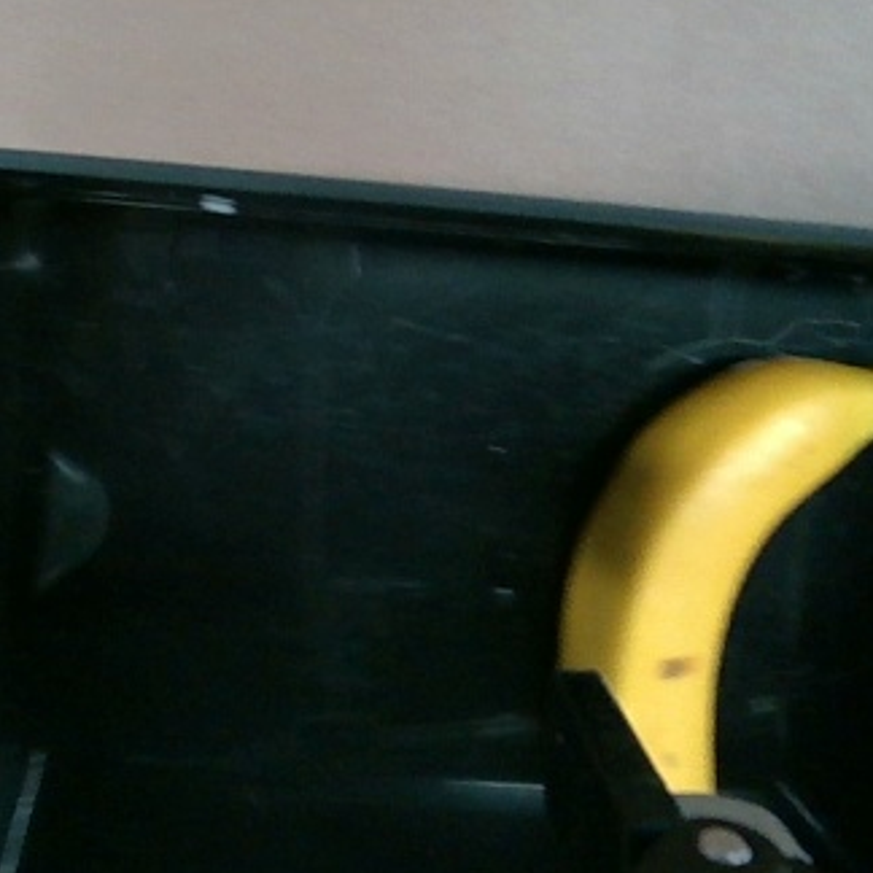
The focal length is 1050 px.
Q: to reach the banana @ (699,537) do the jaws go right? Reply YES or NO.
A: YES.
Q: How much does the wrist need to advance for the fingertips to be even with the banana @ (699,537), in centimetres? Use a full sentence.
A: In the gripper's forward direction, the gap from the tips to the banana @ (699,537) measures 10.8 cm.
